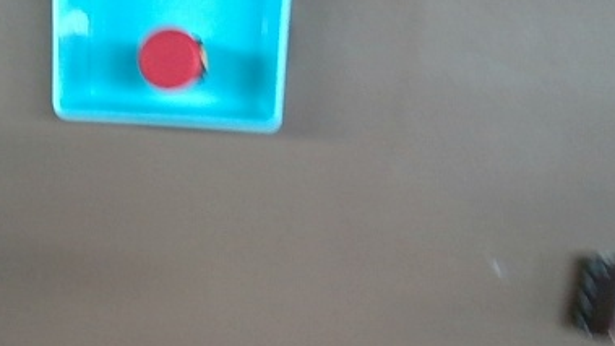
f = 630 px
Q1. How much jaw opening does the red button require? Answer in a sentence.
A1. My estimate is 3.9 centimetres.

Q2. What's the distance from my viewpoint to the red button? Tell me briefly.
A2. Maybe 38.0 centimetres.

